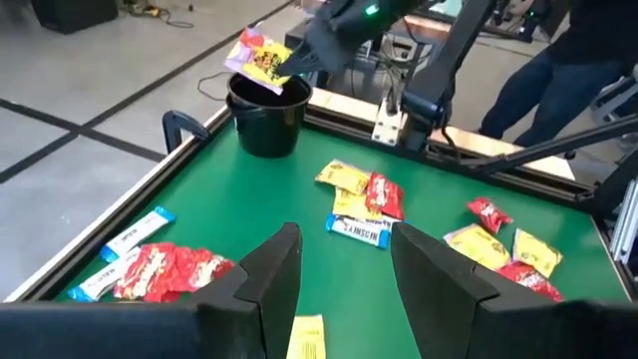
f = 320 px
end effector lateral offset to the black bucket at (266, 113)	0.10 meters to the left
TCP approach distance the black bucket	0.42 meters
